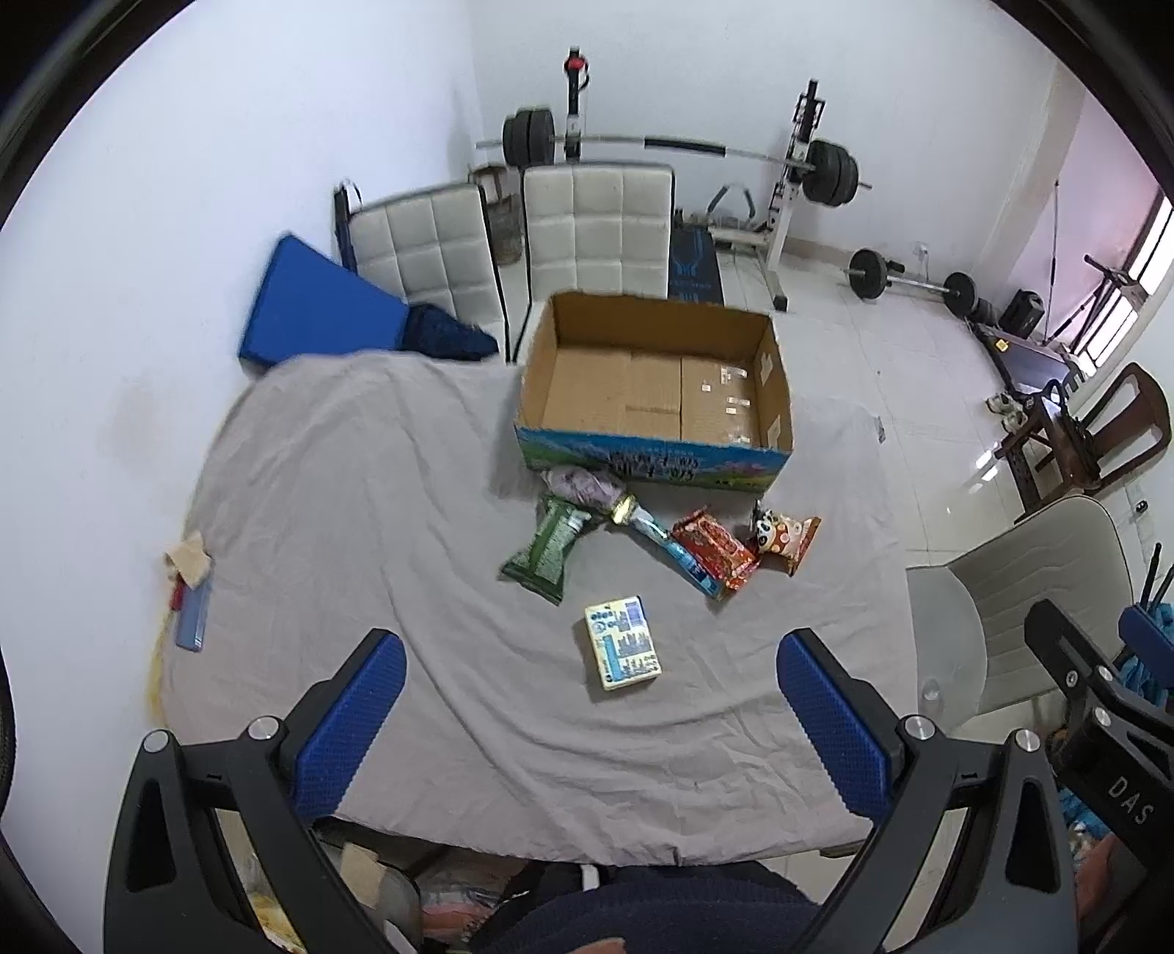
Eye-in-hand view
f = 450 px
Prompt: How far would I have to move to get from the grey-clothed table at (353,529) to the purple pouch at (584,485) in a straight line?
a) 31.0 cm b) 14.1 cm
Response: a) 31.0 cm

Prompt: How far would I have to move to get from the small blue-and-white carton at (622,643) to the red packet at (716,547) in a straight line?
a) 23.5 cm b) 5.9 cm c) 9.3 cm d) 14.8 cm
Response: d) 14.8 cm

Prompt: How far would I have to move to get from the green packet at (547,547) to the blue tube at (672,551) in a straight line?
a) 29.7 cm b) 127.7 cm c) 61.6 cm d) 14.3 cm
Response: d) 14.3 cm

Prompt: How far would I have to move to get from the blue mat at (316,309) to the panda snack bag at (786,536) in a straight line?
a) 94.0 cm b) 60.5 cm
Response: a) 94.0 cm

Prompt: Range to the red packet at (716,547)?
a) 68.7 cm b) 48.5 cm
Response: b) 48.5 cm

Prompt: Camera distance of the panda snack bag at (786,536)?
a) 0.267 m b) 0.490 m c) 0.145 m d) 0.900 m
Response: b) 0.490 m

